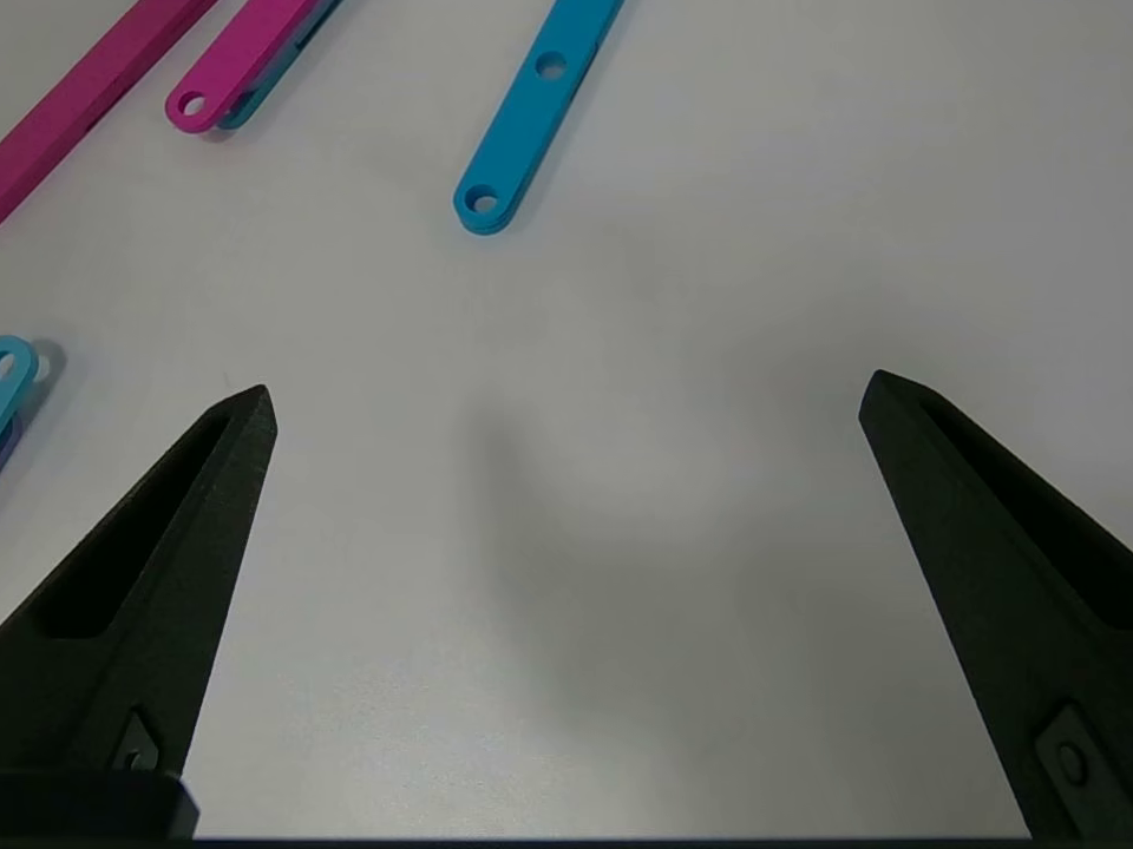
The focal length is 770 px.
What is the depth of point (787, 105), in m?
0.230
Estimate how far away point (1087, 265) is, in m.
0.204
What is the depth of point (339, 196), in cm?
24.6
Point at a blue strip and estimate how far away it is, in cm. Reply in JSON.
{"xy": [532, 110], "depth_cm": 23.4}
